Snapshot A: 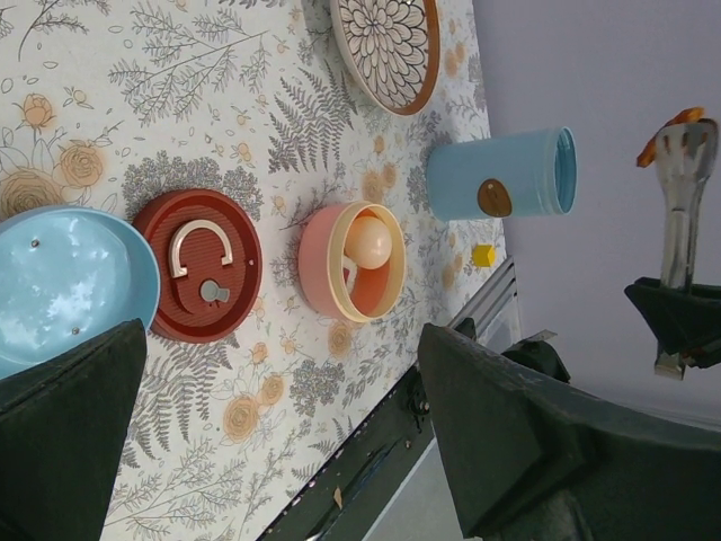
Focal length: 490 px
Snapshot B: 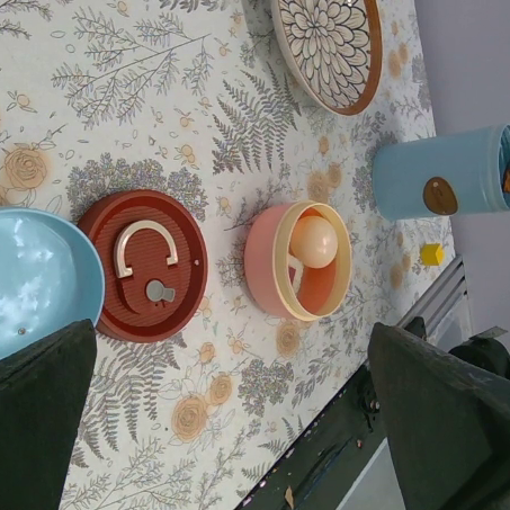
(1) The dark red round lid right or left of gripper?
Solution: left
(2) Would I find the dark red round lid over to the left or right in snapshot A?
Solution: left
